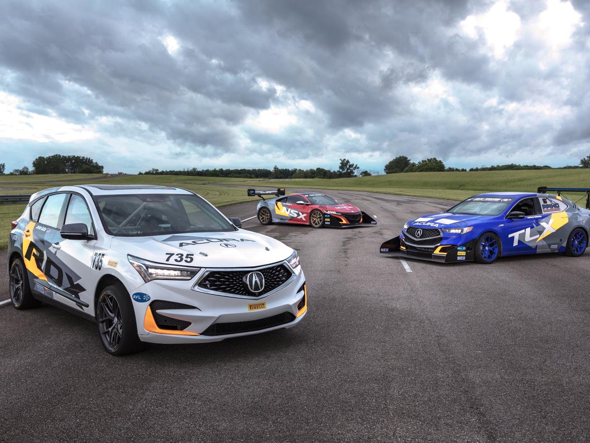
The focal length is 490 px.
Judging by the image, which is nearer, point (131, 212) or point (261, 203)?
point (131, 212)

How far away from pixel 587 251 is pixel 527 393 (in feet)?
34.9

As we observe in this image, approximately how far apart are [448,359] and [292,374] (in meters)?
1.53

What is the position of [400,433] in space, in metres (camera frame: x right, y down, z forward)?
(0.72, 1.43, 3.32)

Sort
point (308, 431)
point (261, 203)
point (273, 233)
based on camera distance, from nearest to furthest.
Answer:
point (308, 431), point (273, 233), point (261, 203)

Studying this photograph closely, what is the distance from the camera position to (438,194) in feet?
183

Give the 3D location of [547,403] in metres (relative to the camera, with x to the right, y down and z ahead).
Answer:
(1.94, 1.40, 3.76)

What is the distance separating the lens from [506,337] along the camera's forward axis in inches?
214

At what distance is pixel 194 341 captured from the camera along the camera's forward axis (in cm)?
455

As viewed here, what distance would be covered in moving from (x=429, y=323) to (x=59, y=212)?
4.80 meters

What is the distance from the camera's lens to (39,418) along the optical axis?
359cm

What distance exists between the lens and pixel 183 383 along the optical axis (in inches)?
165

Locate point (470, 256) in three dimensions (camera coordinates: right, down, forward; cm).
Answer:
(371, 74, 1033)

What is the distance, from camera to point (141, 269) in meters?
4.58

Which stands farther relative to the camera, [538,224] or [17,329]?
[538,224]

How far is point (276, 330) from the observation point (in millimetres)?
5673

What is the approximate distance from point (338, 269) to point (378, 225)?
32.9 ft

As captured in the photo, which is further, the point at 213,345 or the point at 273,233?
the point at 273,233

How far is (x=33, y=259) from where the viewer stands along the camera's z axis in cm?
631

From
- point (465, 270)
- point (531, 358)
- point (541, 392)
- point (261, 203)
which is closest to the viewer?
point (541, 392)

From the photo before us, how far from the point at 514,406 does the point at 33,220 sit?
6.21 metres

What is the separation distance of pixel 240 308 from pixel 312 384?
0.97 metres

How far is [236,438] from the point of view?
327 cm
